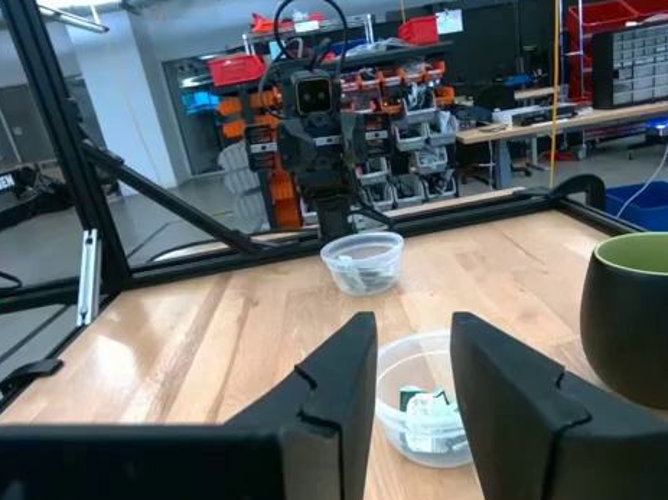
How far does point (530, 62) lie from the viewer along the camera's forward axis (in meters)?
4.176

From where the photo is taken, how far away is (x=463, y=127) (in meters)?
2.458

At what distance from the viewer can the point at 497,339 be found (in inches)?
3.41

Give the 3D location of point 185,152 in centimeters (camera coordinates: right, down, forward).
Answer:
(-160.1, -106.2, 519.3)

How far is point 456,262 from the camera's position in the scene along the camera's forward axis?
2.043 ft

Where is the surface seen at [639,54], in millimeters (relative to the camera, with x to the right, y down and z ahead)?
(1536, -987, 2229)

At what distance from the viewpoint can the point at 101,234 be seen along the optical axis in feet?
2.459

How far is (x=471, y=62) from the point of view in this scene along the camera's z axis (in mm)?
4172

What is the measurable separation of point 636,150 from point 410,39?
290.9 centimetres

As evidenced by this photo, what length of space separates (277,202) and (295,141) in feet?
7.302

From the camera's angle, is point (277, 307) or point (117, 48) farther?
point (117, 48)

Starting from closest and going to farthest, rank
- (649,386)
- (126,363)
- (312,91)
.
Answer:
1. (649,386)
2. (126,363)
3. (312,91)

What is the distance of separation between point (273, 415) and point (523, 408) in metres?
0.036

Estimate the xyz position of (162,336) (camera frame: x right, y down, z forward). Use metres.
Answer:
(-0.207, 0.105, 0.583)

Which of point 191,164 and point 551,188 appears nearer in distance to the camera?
point 551,188

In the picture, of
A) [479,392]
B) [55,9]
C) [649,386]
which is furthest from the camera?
[55,9]

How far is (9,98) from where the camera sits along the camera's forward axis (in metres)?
4.786

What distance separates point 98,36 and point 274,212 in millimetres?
3515

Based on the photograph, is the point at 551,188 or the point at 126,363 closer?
the point at 126,363

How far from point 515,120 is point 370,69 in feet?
2.636

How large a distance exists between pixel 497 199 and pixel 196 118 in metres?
4.853

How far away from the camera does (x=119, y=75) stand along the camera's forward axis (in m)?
4.961

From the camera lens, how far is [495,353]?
80mm
